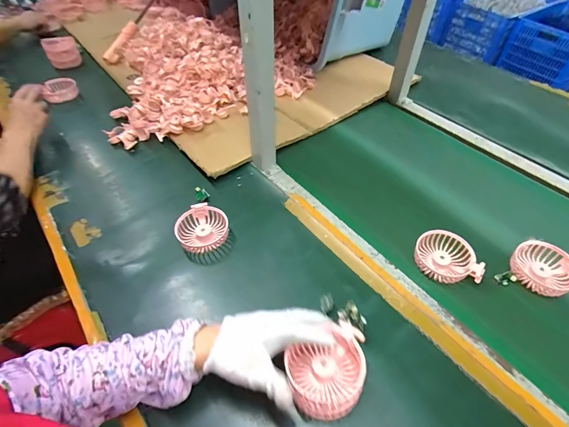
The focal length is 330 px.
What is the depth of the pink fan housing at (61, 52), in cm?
90.9
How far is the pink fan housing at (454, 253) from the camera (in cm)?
54.4
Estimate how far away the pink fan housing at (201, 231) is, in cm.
59.5
